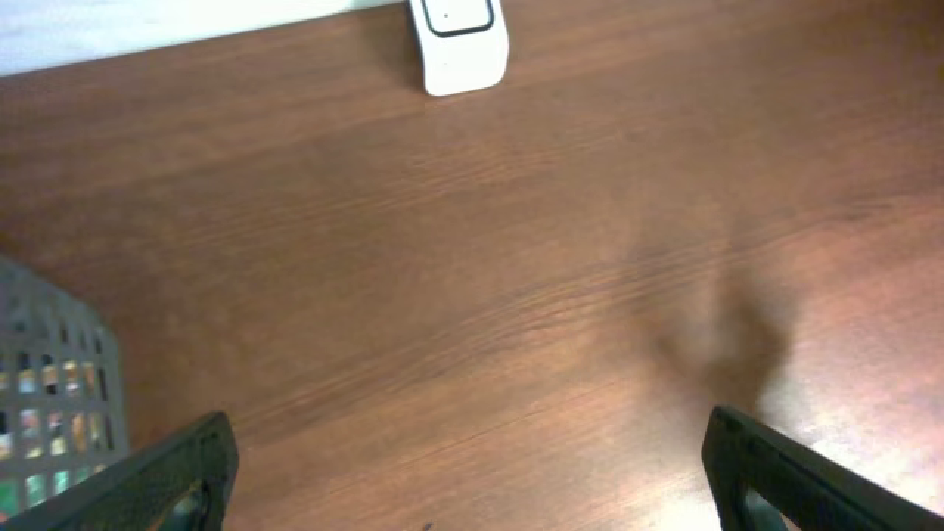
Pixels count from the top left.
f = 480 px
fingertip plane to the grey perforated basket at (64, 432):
14.6 cm
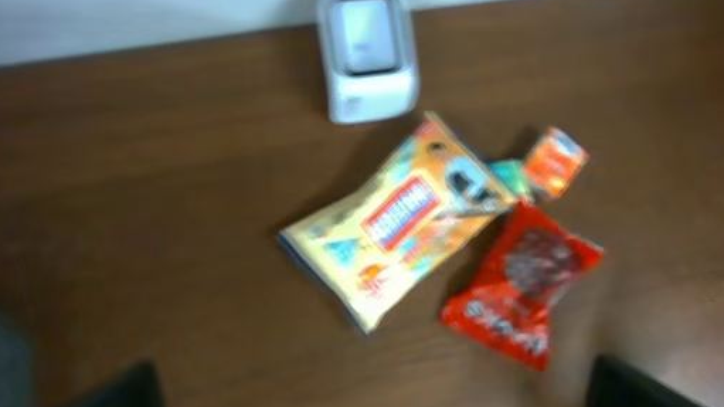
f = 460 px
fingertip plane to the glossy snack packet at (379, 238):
34.8 cm
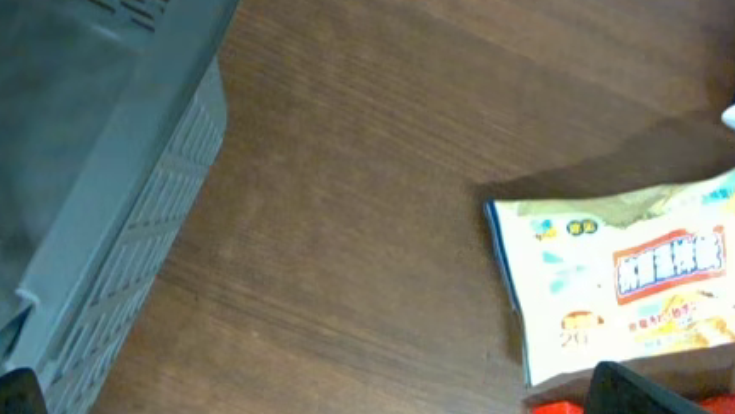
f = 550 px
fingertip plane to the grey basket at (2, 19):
34.9 cm
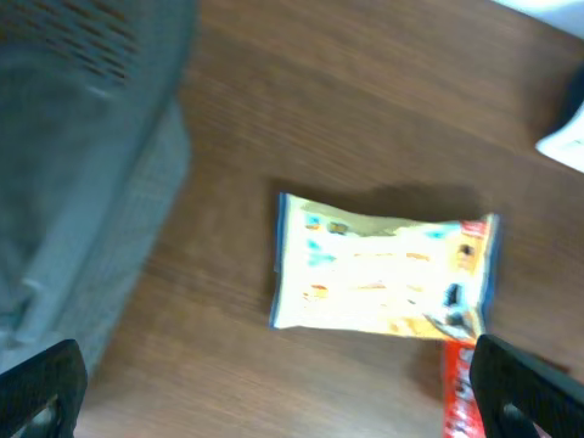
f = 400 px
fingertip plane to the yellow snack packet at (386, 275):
25.4 cm
